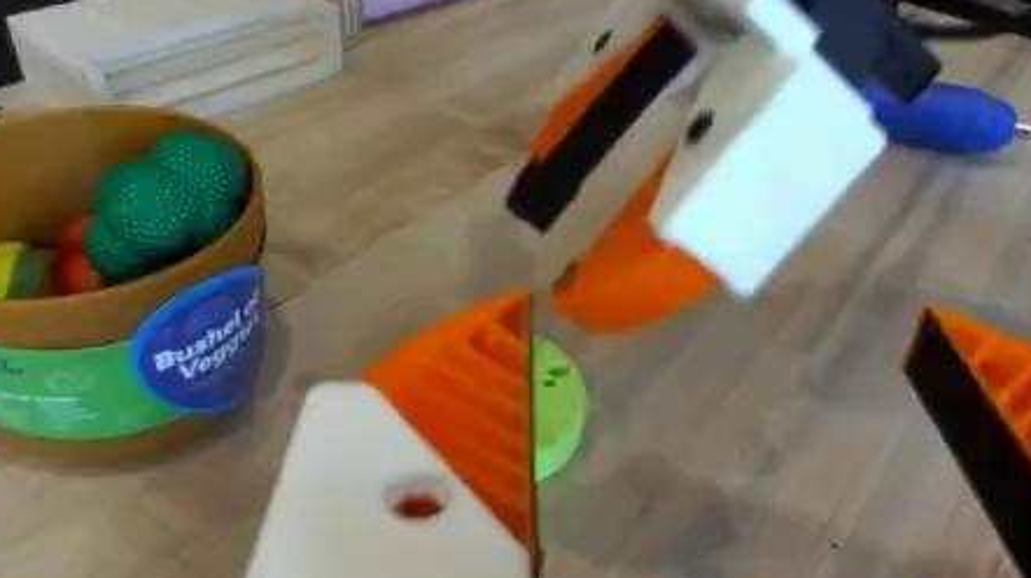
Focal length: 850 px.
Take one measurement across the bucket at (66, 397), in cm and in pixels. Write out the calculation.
True span ~ 15.7 cm
Edge pixels: (65, 110), (65, 460)
Apparent span = 460 - 110 = 350 px
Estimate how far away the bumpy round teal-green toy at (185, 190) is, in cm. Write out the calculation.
True span ~ 7.1 cm
Edge pixels: (84, 246), (244, 159)
Apparent span = sqrt((244 - 84)**2 + (246 - 159)**2) = 182 px
Depth = focal length * true span / apparent span = 850 * 7.1 / 182 = 33.2 cm
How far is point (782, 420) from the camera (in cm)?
40.3
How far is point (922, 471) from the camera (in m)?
0.383
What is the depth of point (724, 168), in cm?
21.6
